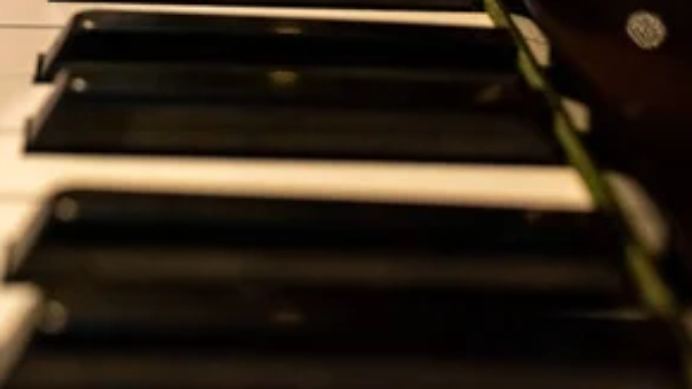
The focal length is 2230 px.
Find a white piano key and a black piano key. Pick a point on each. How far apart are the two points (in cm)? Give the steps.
White piano key: at (103, 170), depth ≈ 36.8 cm
Black piano key: at (320, 247), depth ≈ 35.1 cm
Difference in the image plane ≈ 3.6 cm
Depth difference = 36.8 - 35.1 = 1.7 cm
Distance = √(difference in the image plane² + depth difference²) = √(3.6² + 1.7²) = 4.0 cm
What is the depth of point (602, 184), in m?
0.369
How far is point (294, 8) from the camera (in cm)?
42.5
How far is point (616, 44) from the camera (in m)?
0.396
